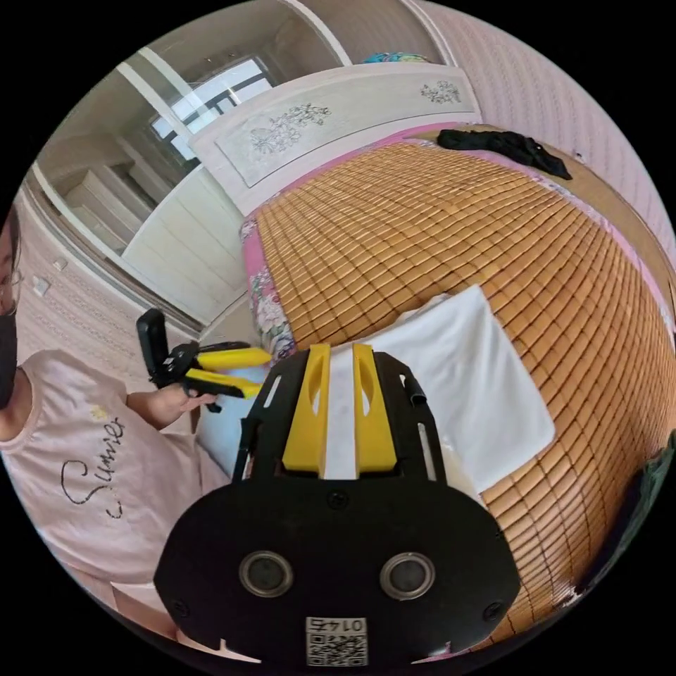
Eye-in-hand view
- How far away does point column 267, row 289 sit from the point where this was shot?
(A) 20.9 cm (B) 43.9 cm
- B
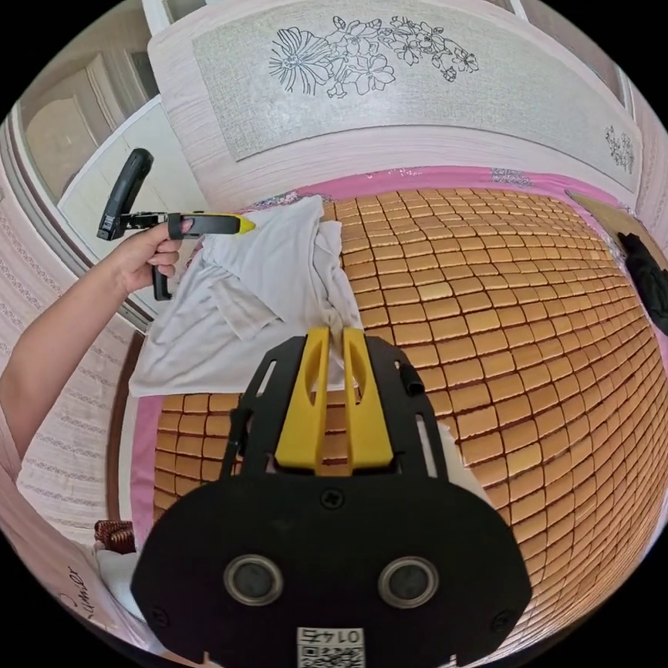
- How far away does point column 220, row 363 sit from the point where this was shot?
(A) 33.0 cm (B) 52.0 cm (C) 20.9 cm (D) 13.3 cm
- C
